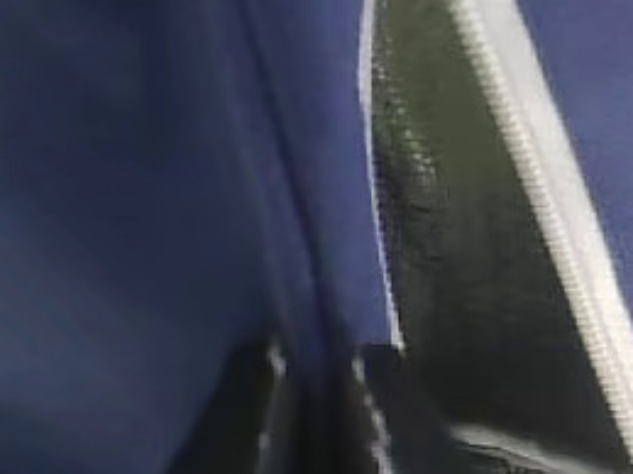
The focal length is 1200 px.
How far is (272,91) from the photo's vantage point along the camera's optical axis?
4.06 inches

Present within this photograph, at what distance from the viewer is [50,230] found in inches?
4.89

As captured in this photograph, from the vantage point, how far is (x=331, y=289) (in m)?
0.107

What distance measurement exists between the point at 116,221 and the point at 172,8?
2.5cm

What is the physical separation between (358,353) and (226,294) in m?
0.015

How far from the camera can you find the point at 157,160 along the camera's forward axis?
0.116m

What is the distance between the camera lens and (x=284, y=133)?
0.104 meters

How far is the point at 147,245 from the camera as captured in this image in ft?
0.394

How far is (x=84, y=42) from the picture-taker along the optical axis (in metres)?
0.114

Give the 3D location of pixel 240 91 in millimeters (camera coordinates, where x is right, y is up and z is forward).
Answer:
(-7, 13, 104)

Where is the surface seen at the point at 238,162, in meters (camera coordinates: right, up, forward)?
(-0.007, 0.007, 0.108)

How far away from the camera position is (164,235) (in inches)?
4.67

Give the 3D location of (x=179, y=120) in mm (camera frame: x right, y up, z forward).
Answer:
(-13, 11, 112)

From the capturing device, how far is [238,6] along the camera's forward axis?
0.333 ft
